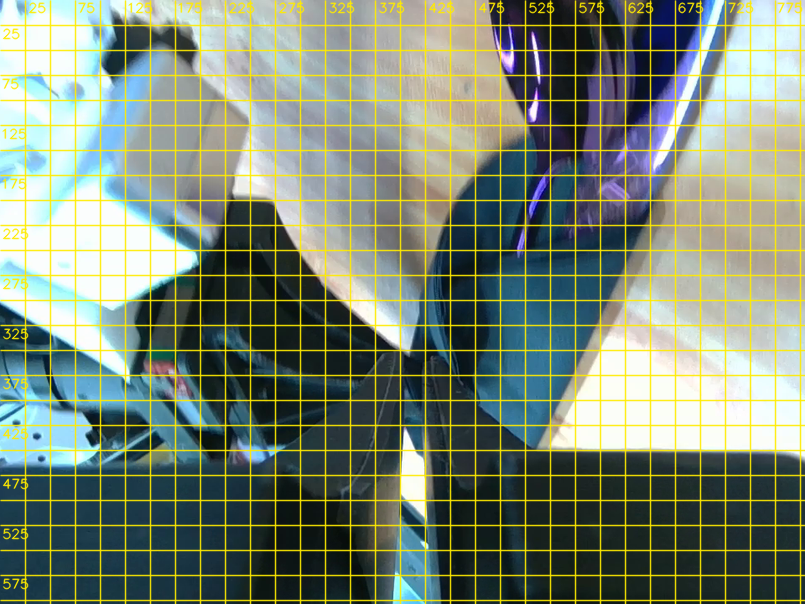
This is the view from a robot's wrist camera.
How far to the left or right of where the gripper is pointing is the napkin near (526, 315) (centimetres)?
Right 3.6 cm.
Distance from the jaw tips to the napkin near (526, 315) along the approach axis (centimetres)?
2.4 cm.
